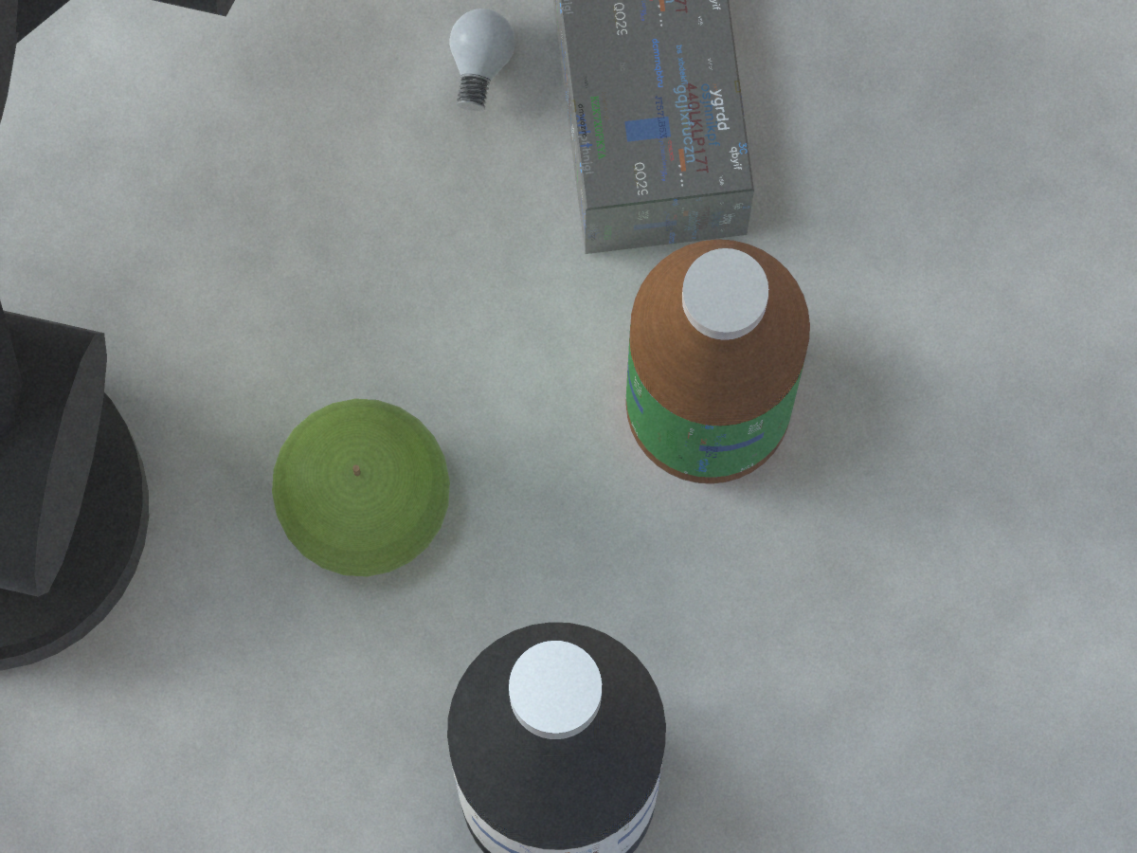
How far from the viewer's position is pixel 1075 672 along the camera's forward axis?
5.805 ft

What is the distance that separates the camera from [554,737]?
1.48 m

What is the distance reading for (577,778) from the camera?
153.8 centimetres

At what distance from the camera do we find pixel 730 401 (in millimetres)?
1639

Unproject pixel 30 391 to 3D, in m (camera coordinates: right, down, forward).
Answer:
(-0.186, -0.012, 1.574)

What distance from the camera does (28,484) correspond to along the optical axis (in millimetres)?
1569

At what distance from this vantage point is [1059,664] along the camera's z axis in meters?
1.77

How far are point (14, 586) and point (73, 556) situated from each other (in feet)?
0.46

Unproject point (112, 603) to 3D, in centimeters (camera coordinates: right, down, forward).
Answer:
(-17.7, 6.8, 176.2)

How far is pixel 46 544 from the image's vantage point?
1.60 m

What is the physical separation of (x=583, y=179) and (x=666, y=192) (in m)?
0.03

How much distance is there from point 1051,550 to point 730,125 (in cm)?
21.1

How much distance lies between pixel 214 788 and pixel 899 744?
10.46 inches

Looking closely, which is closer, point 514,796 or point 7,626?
point 514,796

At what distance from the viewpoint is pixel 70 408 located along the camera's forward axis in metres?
1.58

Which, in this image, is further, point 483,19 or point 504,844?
point 483,19
